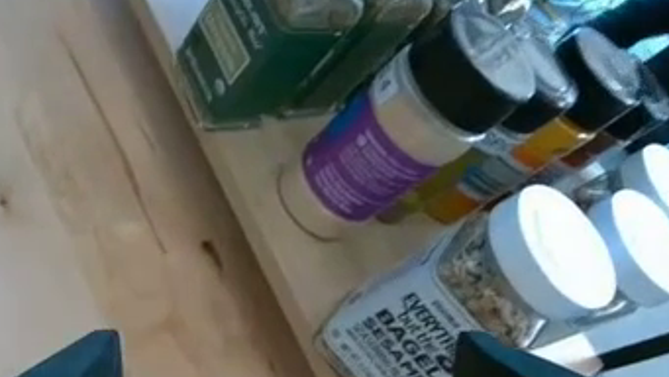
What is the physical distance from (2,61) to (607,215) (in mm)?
278

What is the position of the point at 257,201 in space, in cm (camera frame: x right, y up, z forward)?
(-3.6, -0.6, 29.8)

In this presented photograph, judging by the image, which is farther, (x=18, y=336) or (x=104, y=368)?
(x=18, y=336)

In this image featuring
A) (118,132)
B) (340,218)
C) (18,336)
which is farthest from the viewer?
(118,132)

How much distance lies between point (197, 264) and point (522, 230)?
0.536 feet

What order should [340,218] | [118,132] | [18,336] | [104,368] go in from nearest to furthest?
[104,368] < [18,336] < [340,218] < [118,132]

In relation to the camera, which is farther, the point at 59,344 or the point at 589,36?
the point at 589,36

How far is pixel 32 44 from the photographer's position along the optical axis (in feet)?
1.04

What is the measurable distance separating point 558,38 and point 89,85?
232mm

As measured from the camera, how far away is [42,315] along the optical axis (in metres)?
0.25

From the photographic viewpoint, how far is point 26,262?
255mm

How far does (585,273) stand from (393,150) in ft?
0.28

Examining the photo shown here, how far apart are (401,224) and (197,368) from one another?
13.5cm

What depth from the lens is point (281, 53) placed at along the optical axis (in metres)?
0.26

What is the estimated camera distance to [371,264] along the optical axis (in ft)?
1.05

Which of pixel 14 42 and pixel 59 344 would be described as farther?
pixel 14 42

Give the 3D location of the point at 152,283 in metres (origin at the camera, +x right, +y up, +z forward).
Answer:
(-0.086, -0.045, 0.290)

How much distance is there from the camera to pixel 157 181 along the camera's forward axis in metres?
0.32

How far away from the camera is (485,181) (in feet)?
1.15

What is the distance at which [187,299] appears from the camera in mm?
297

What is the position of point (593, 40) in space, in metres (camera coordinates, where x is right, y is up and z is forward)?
(0.118, 0.068, 0.326)

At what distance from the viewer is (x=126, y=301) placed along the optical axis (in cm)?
27.6

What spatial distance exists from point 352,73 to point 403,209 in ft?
0.24
